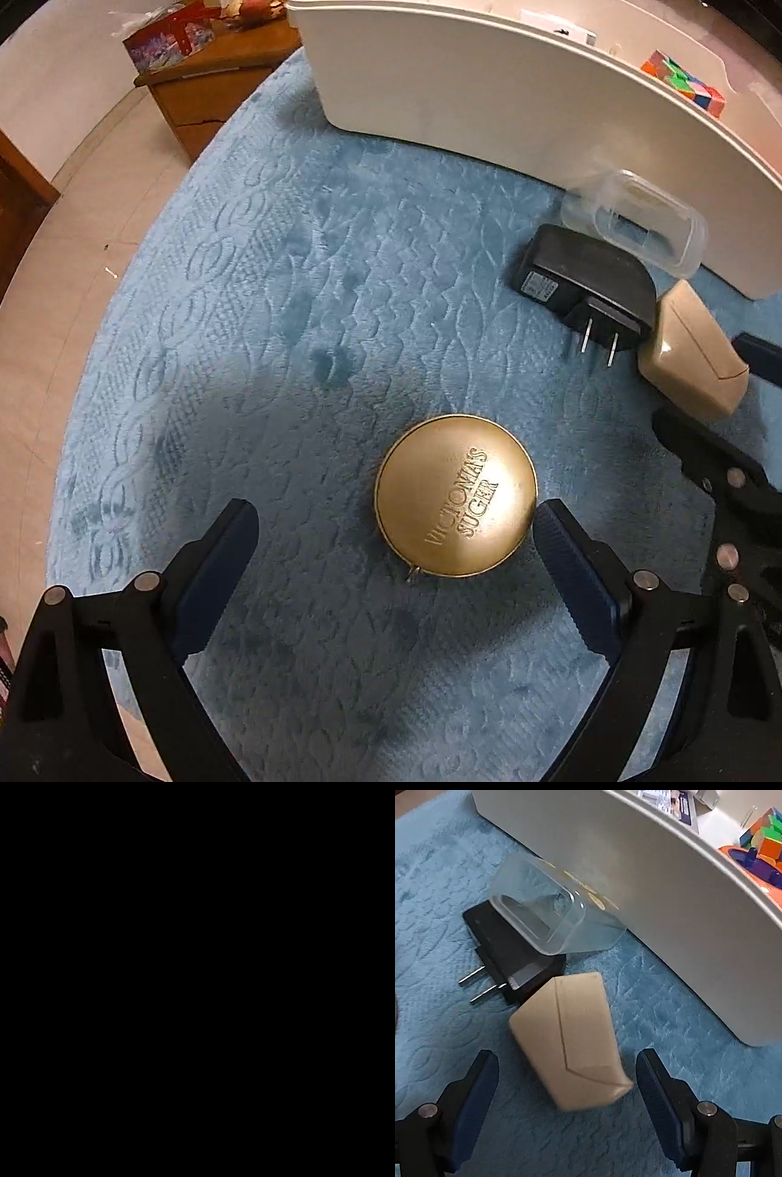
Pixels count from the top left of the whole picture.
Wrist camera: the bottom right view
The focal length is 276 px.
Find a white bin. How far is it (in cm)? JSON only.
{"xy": [675, 899], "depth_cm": 11.4}
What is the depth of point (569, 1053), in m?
0.104
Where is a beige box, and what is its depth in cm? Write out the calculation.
Position in the image: (570, 1048)
Edges: (549, 980), (587, 1109)
Apparent size = sqrt((587 - 549)^2 + (1109 - 980)^2) = 134 px
Physical size ≈ 5.5 cm
Distance = focal length * physical size / apparent size = 276 * 5.5 / 134 = 11.3 cm
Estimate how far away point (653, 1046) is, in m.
0.136
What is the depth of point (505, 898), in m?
0.117
